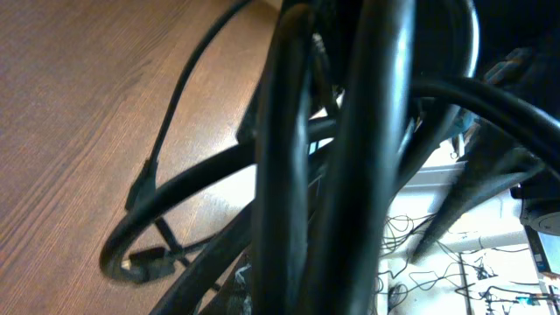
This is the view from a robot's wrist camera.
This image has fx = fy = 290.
Checking: how far is point (196, 101) from my camera right now?
(A) 543mm
(B) 876mm

A

Checking: how far is point (454, 287) from my camera right now?
(A) 2497mm
(B) 1728mm

B

Checking: how far is point (64, 98) from my camera right now?
(A) 737mm
(B) 424mm

B

Checking: how far is point (69, 118) from my camera right now?
(A) 417mm
(B) 232mm
(C) 750mm

A

Checking: how far is point (125, 93) from my camera right now?
(A) 695mm
(B) 476mm
(C) 1013mm
(D) 1477mm

B

Checking: how far is point (37, 172) from my camera right now?
(A) 792mm
(B) 373mm

B

How far is it from point (196, 101) over to point (34, 151)?
(A) 257mm
(B) 412mm

A

